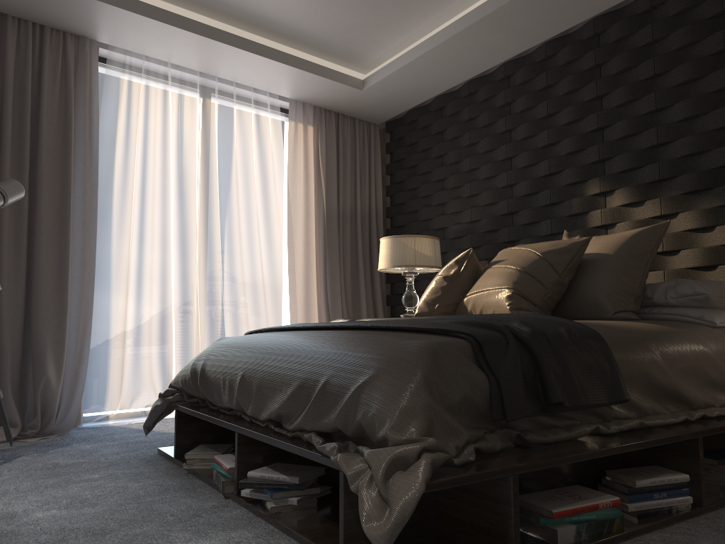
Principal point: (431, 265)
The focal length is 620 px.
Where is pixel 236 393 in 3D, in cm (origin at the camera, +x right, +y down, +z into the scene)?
(-71, 47, 229)

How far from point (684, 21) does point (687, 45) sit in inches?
5.6

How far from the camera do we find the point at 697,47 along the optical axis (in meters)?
3.31

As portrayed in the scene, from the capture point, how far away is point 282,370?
2060mm

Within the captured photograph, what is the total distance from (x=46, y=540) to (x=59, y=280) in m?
2.34

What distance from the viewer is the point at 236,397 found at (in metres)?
2.29

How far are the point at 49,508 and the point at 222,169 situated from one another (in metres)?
3.08

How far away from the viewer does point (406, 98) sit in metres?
5.19

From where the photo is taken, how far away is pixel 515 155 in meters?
4.37

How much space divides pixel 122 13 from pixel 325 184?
1988mm

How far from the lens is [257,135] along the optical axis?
16.4ft

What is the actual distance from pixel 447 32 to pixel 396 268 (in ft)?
5.31

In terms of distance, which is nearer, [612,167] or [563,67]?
[612,167]

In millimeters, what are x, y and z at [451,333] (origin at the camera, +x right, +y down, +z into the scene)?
(59, 197, 1817)

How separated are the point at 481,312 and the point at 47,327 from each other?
2.57 metres

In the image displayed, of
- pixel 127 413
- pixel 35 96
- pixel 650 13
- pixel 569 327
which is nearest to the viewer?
pixel 569 327

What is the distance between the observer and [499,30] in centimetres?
401

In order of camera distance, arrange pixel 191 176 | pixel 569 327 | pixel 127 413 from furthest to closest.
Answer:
pixel 191 176 → pixel 127 413 → pixel 569 327

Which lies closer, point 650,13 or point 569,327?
point 569,327

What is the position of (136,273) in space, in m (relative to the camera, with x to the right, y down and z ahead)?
(-2.00, 0.05, 4.24)

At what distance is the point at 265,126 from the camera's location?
16.4ft

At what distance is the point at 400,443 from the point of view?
1.45m

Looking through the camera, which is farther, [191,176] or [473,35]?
[191,176]
